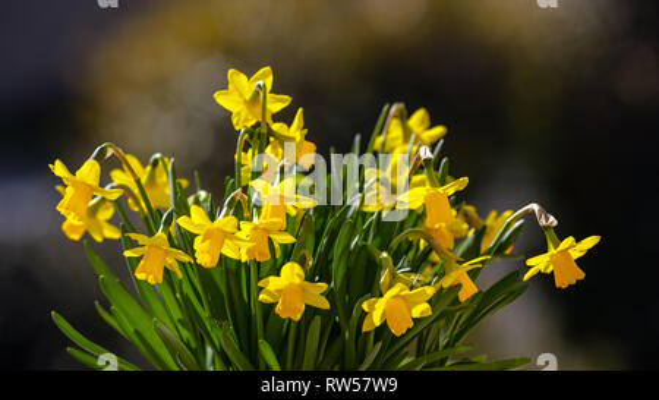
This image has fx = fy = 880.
### distance from camera to the bouquet of yellow flowers? Answer in cm. Round it. Leave out the unit.
54

### distance from camera to the green leaf seen at (485,365)? Answer in cm. Round it. Leave out the unit.
58

### distance from camera to the yellow daffodil seen at (563,261)? Answer in cm. Round it. Leave out the unit.
55

### distance from camera to the spot at pixel (204,243)? Answer in cm. Round it. Leave out the unit.
51

